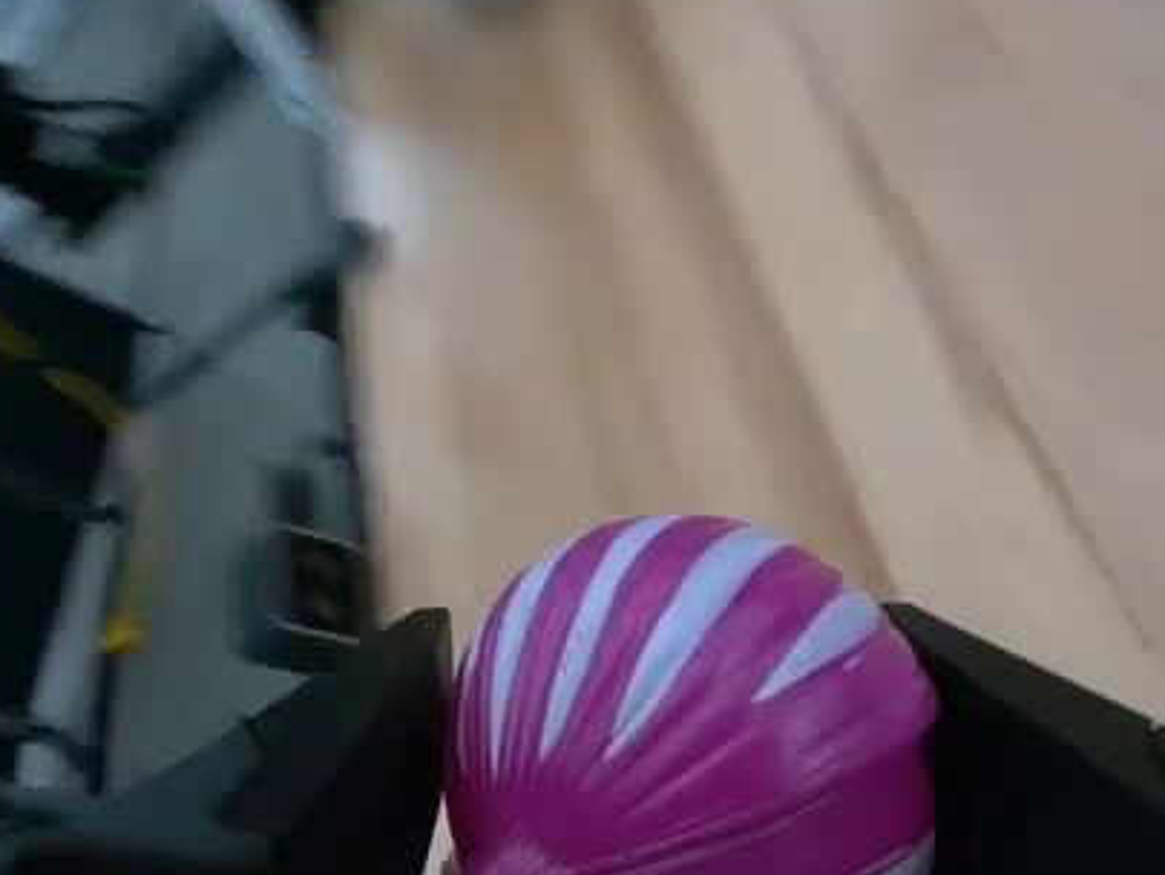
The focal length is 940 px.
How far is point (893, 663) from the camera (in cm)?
8.6
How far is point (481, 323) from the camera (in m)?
0.385
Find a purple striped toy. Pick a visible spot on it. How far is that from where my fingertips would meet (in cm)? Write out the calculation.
Where the fingertips would meet: at (661, 648), depth ~ 10.9 cm
Purple striped toy: at (697, 700), depth ~ 7.9 cm
Ahead = object depth - fingertip depth = 7.9 - 10.9 = -3.0 cm
Right of the fingertips ~ 0.0 cm
Down from the fingertips ~ -0.1 cm
Distance = sqrt(ahead**2 + right**2 + down**2) = sqrt((-3.0)**2 + 0.0**2 + (-0.1)**2) = 3.0 cm
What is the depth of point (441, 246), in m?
0.422
